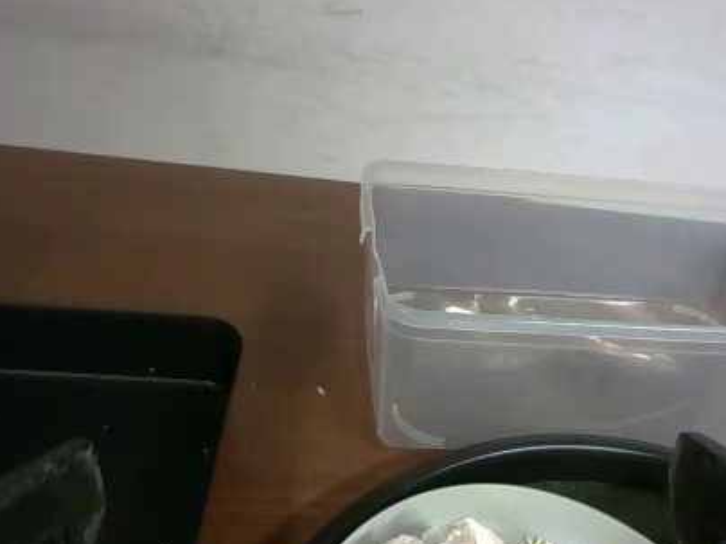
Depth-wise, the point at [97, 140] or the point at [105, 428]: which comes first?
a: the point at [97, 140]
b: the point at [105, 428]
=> b: the point at [105, 428]
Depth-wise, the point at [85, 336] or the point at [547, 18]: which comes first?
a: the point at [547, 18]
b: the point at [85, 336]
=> b: the point at [85, 336]
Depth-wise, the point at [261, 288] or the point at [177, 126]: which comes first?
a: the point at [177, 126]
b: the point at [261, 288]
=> b: the point at [261, 288]
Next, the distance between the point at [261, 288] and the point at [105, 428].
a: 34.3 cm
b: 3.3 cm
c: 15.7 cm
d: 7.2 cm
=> c: 15.7 cm
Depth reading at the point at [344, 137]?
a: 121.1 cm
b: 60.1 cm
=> b: 60.1 cm
